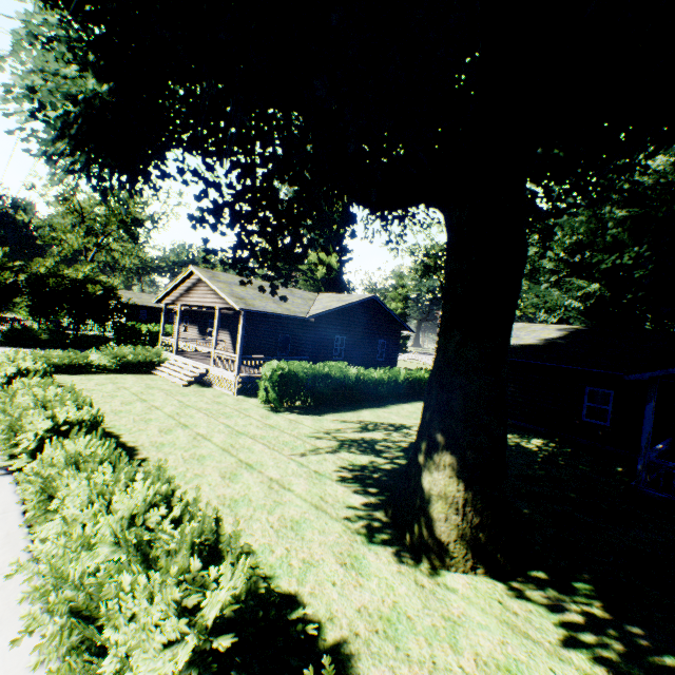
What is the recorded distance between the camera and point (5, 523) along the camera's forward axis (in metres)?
5.70

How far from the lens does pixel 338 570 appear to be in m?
5.63

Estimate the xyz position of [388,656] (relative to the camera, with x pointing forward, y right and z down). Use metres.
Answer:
(4.21, 0.64, 3.98)

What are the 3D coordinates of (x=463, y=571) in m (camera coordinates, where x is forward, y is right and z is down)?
(5.90, 2.20, 4.08)

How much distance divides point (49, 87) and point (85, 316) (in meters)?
29.7

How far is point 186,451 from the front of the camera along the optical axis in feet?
31.8

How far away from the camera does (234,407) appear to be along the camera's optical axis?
15.1 m

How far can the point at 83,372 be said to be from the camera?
1880 cm

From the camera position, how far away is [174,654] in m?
2.87

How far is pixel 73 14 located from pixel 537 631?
527 inches

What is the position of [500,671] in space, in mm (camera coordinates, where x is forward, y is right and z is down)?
(4191, 2024, 4146)

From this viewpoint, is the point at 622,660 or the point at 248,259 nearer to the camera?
the point at 622,660

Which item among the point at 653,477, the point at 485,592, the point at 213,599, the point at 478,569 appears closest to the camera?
the point at 213,599

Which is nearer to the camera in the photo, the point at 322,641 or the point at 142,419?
the point at 322,641

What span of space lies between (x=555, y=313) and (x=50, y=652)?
2510 inches

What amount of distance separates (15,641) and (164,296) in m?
22.4

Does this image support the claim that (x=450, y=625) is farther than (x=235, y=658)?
Yes

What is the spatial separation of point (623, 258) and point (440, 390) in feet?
77.8

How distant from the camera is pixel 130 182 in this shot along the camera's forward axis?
5969 millimetres

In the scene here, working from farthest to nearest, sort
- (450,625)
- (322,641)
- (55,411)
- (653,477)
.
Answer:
(653,477) → (55,411) → (450,625) → (322,641)

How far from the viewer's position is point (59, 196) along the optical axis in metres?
38.5

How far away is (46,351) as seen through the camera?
58.0ft

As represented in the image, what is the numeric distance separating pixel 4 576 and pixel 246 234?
698cm
